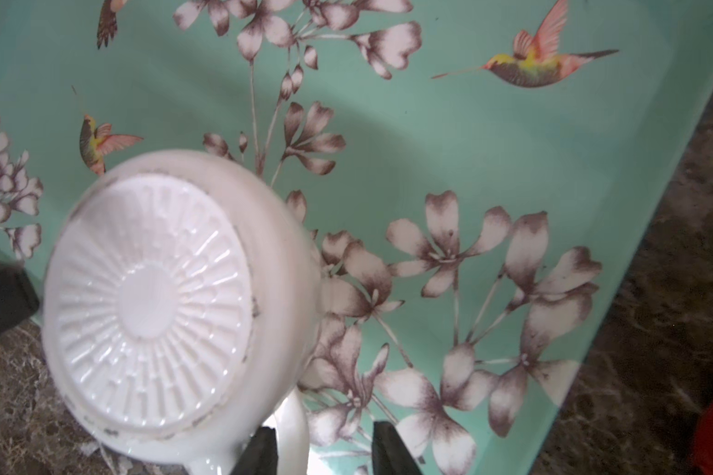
In the gripper's frame, the cream mug sits relative to its pointing line, up or down, at 4.2 cm up.
To center on the cream mug, the arm must translate left.
From the lens, the cream mug is about 8.7 cm away.
